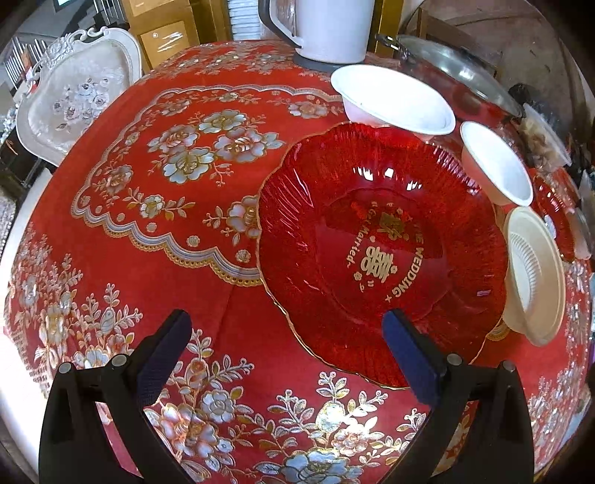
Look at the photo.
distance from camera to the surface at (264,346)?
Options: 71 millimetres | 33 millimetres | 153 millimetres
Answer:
153 millimetres
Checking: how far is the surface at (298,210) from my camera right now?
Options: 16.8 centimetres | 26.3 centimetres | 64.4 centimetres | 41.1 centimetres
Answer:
16.8 centimetres
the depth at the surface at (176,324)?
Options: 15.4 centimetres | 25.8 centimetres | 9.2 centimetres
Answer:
9.2 centimetres
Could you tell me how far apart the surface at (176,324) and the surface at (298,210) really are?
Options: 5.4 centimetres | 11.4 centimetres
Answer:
11.4 centimetres
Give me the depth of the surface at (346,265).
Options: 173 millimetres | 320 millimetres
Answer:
173 millimetres
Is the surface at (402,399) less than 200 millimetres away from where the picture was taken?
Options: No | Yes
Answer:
Yes
